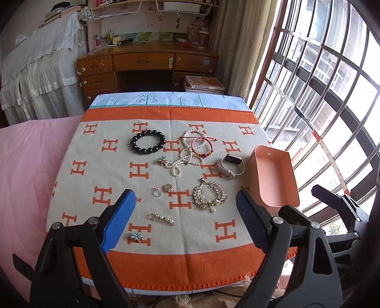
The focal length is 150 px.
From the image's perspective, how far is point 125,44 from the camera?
109.5 cm

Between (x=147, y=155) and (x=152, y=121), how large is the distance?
0.133 metres

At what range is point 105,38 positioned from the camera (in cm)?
102.1

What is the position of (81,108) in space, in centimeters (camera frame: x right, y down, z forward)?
(-104.9, -39.7, 114.0)

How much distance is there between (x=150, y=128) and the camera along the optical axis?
42.6 cm

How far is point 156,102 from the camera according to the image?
1.717 feet

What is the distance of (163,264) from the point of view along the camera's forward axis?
204 mm

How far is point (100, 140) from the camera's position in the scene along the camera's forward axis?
0.373m

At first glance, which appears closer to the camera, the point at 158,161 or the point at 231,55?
the point at 158,161

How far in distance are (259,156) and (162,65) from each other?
1001mm

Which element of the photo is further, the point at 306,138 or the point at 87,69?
the point at 306,138

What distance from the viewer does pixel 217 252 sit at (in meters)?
0.228

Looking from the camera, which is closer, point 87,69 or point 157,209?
point 157,209

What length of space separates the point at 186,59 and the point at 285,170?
3.389 ft

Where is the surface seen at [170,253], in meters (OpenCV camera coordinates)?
(-0.029, 0.198, 0.221)

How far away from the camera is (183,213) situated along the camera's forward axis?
27.8cm
